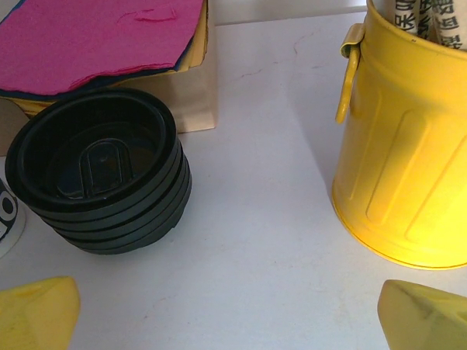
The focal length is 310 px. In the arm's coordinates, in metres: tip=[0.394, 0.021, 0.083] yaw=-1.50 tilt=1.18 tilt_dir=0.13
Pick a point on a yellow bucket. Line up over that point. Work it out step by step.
Yellow bucket: at (413, 138)
Where the gripper would land: (246, 348)
Gap right in the picture ≈ 0.070 m
Gap up in the picture ≈ 0.051 m
Picture right, in the arm's axes = (cos(yaw), sin(yaw)) = (cos(-1.50), sin(-1.50)) = (0.071, -0.997)
Picture up, in the arm's axes = (-sin(yaw), cos(yaw)) = (0.997, 0.071)
Move = gap right * picture right + gap up * picture up = 0.070 * (0.071, -0.997) + 0.051 * (0.997, 0.071) = (0.056, -0.066) m
Goal = tip + move = (0.394, 0.021) + (0.056, -0.066) = (0.450, -0.045) m
Distance to move = sqrt(0.056^2 + (-0.066)^2) = 0.087 m
Lined up before the move (within 0.02 m)? 0.087 >= 0.02, so no
